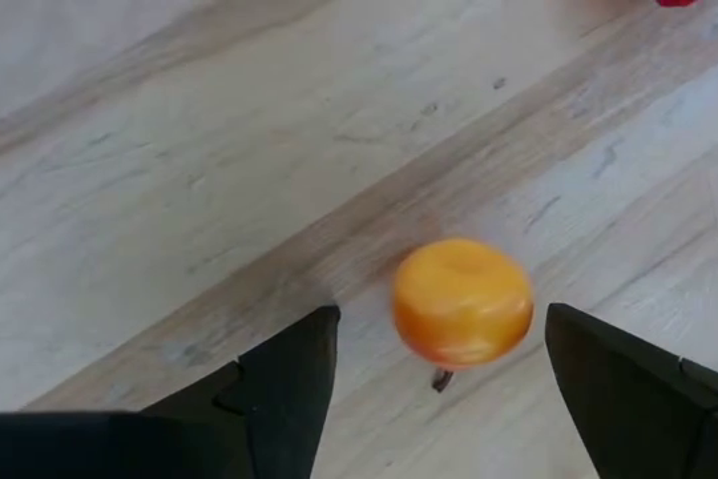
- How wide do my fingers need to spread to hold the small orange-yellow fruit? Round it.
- ~3 cm
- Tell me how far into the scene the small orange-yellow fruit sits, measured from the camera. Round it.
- ~9 cm
